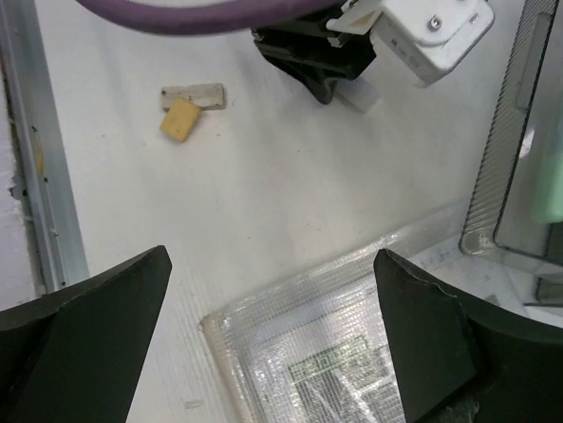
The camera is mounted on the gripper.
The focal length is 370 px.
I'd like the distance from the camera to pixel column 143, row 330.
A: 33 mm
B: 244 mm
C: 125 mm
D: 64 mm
C
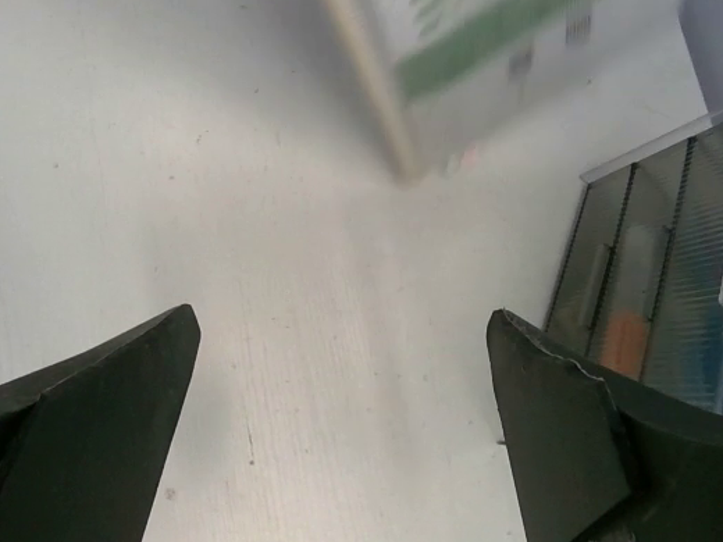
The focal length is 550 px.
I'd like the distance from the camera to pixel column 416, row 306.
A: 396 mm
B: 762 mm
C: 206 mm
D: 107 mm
A
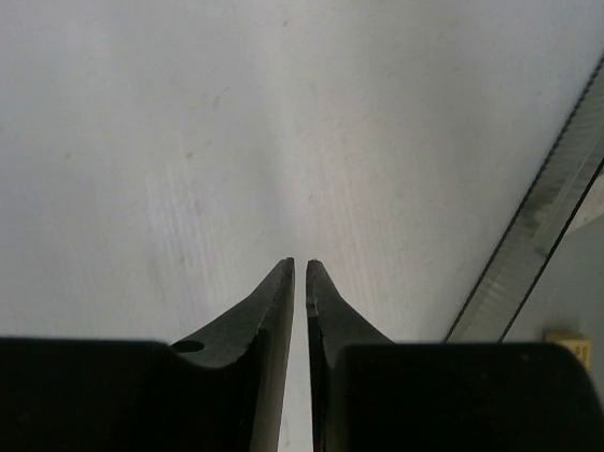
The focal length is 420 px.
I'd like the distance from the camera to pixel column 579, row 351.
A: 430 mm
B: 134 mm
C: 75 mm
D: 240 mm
D
